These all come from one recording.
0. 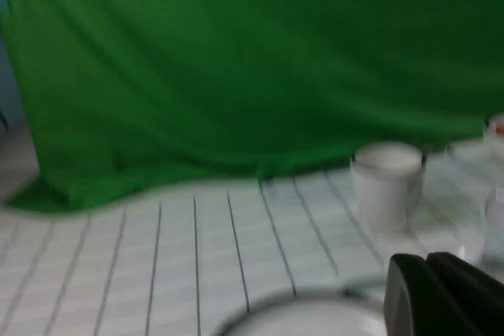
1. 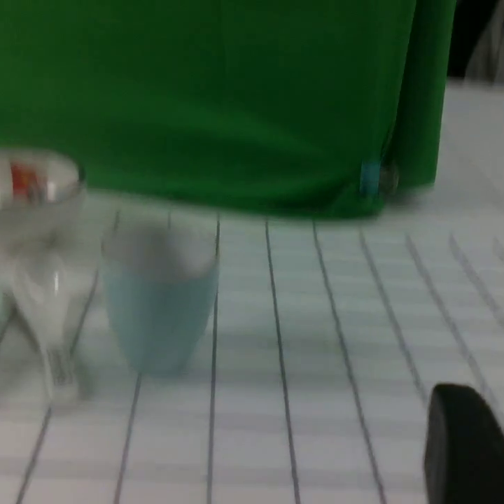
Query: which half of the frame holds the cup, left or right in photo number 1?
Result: left
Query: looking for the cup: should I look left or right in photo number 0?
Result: right
